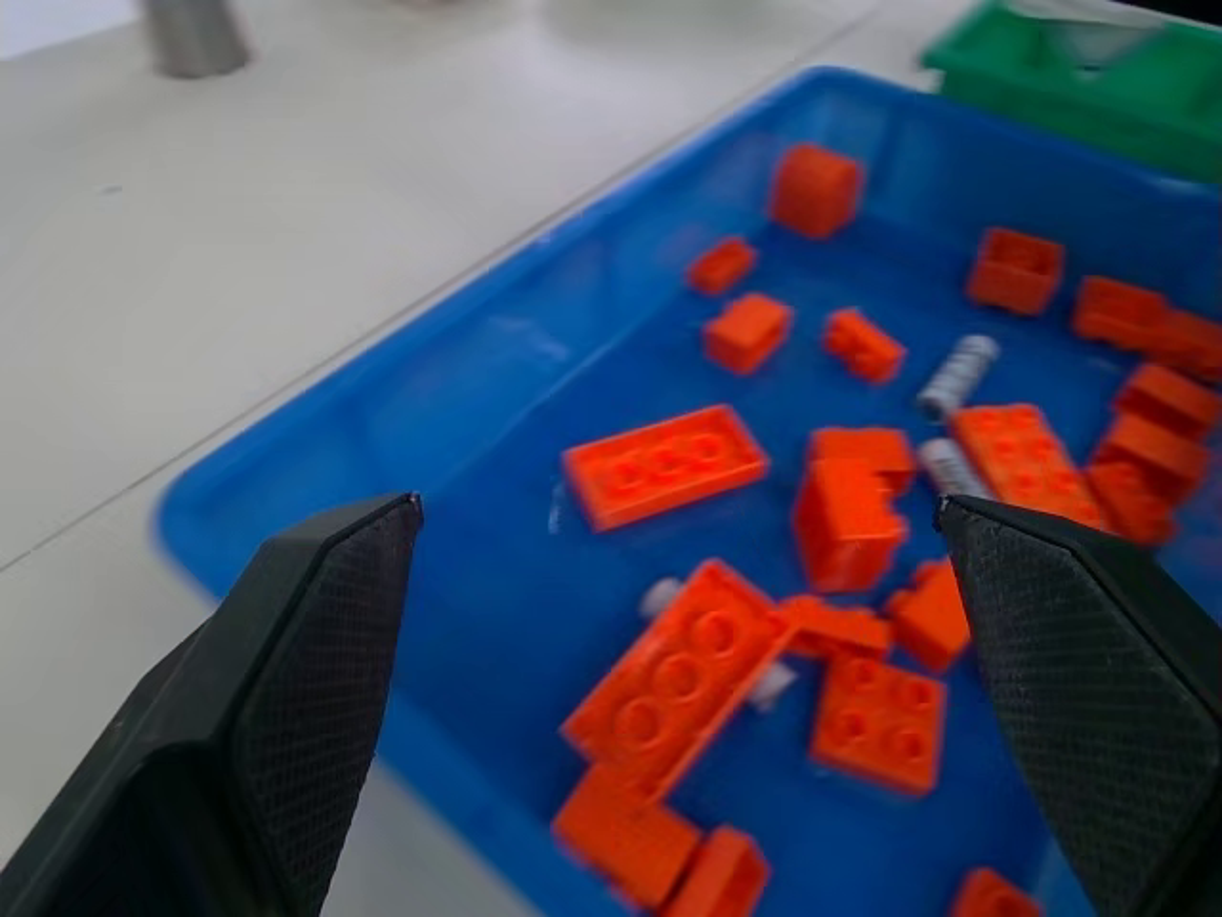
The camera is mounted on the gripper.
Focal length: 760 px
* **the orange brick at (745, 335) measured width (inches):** 1
